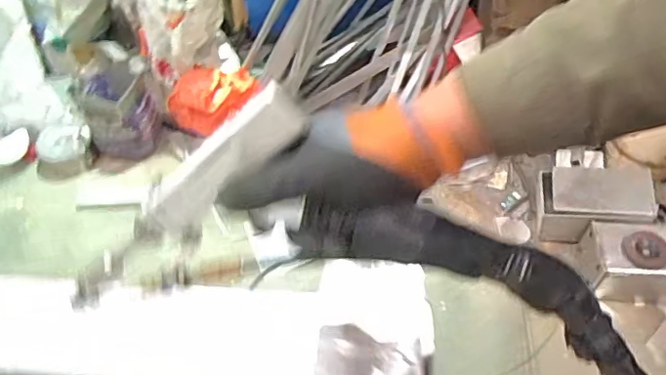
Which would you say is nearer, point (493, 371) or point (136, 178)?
point (493, 371)

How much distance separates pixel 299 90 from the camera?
68.29 inches

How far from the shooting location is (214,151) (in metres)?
0.372

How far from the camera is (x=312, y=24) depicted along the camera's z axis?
164.5 cm

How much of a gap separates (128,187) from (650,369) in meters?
1.455

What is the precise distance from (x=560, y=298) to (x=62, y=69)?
76.42 inches

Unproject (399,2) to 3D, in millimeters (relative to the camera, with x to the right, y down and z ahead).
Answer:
(203, -561, 1649)

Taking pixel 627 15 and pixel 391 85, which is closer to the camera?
pixel 627 15

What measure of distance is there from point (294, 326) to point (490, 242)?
0.240 meters

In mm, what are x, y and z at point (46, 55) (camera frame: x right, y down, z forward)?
(-988, -456, 1877)

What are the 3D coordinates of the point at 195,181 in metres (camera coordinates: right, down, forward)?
(-0.096, -0.004, 0.380)

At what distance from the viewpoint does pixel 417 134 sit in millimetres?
358

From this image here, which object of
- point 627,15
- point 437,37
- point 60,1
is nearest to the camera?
point 627,15

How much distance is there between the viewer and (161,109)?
1.794 meters

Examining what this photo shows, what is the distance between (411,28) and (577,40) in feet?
4.238

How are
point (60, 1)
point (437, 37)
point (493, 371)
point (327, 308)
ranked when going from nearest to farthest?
point (327, 308)
point (493, 371)
point (437, 37)
point (60, 1)

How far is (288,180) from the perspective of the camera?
35.6 cm

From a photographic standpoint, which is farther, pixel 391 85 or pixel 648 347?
pixel 391 85

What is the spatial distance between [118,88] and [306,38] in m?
0.614

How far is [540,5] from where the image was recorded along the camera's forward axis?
4.577ft

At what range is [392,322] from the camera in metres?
0.549

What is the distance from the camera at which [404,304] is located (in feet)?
1.834

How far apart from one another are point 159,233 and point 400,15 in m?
1.387
